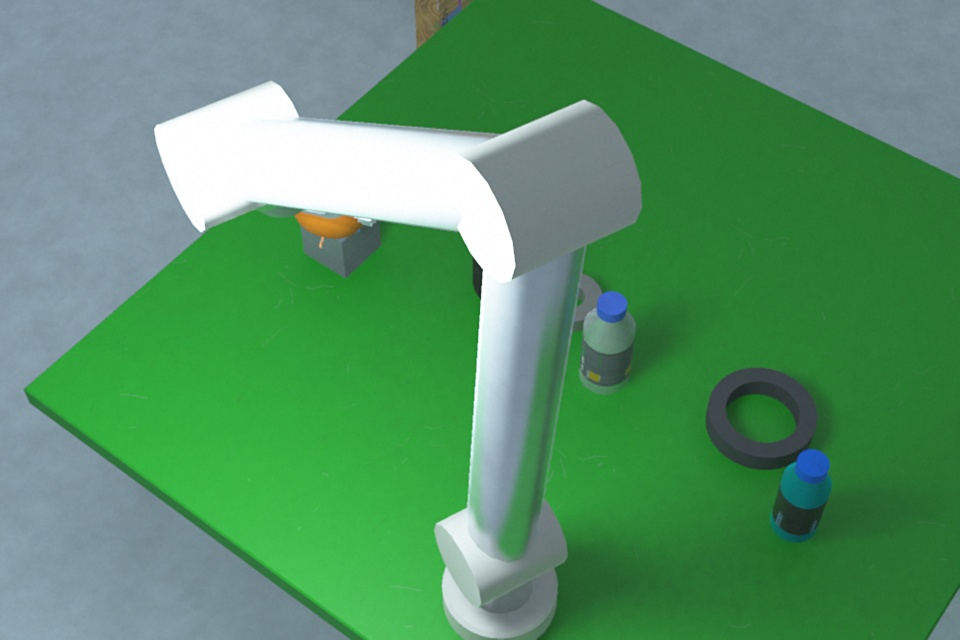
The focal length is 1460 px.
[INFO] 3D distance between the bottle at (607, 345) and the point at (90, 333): 1.9 feet.
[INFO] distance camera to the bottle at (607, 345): 4.9 feet.
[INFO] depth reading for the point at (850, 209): 5.6 feet.
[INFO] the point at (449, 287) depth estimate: 5.4 feet.
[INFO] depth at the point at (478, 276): 5.2 feet.
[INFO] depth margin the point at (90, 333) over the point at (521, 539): 1.2 feet.
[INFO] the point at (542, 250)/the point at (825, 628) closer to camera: The point at (542, 250).
